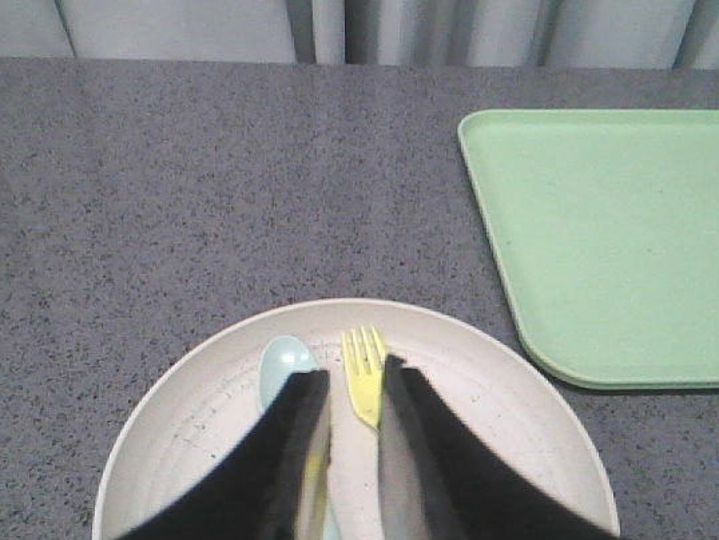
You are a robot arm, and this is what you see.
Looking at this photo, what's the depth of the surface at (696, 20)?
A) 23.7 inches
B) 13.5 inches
A)

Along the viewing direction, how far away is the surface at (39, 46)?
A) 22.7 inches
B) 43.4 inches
A)

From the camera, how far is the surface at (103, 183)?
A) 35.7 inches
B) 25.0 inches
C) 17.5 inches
C)

